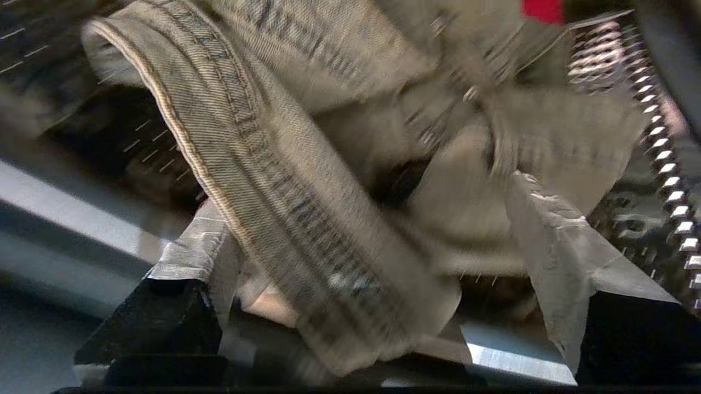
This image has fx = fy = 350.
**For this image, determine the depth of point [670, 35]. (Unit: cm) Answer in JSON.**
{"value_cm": 25}

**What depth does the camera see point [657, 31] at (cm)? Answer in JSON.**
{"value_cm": 26}

